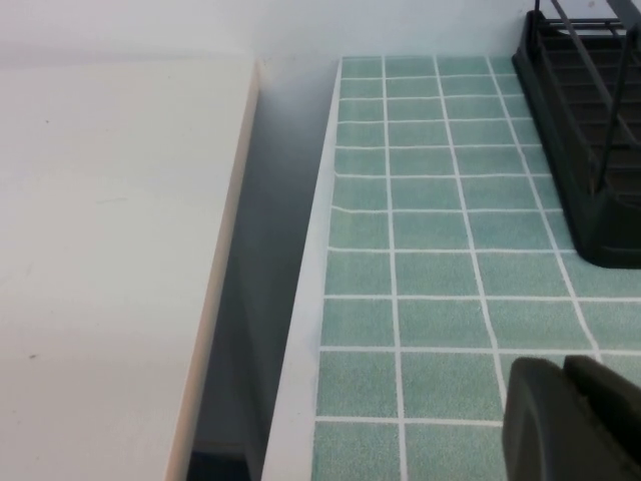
depth at the point at (407, 46)	53.0 centimetres
the point at (306, 127) depth value	58.4 centimetres
spatial distance the point at (236, 103) to the point at (407, 46)	15.8 centimetres
camera range to the point at (19, 58)	56.0 centimetres
camera range to the point at (44, 440)	26.2 centimetres
the point at (40, 151) z distance from camera	44.8 centimetres
